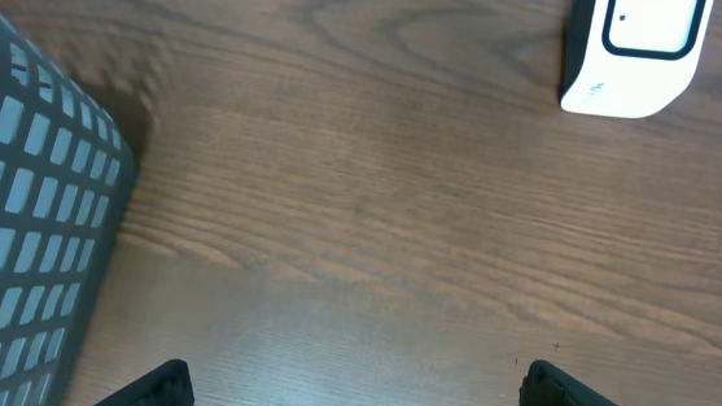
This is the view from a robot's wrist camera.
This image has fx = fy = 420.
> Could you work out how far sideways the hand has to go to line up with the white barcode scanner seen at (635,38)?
right: 221 mm
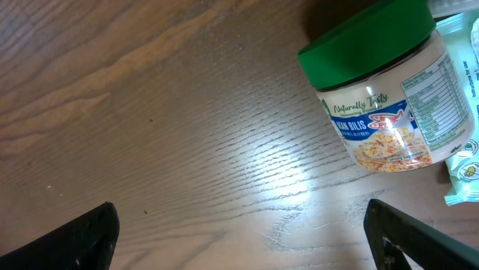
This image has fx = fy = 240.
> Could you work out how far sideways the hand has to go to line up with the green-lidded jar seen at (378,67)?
right: 65 mm
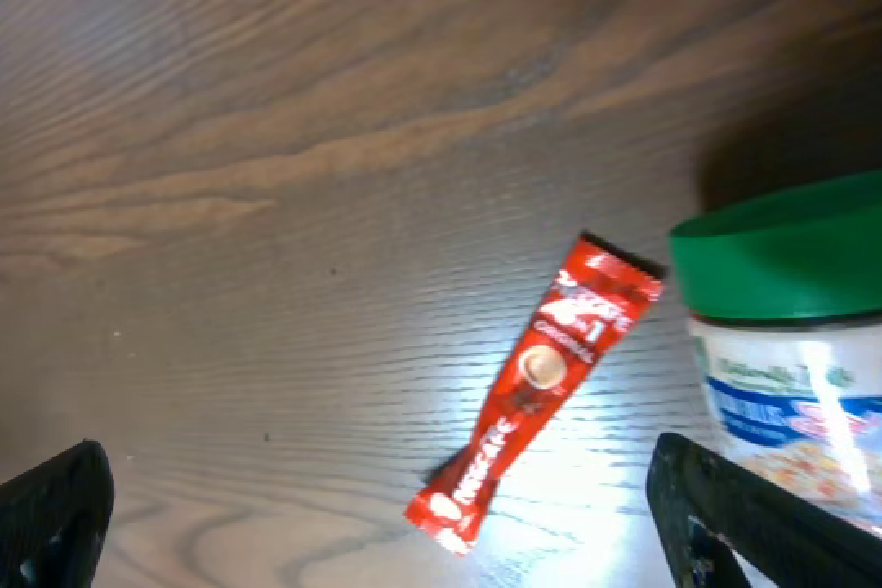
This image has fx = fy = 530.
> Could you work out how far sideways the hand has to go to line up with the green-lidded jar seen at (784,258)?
right: 95 mm
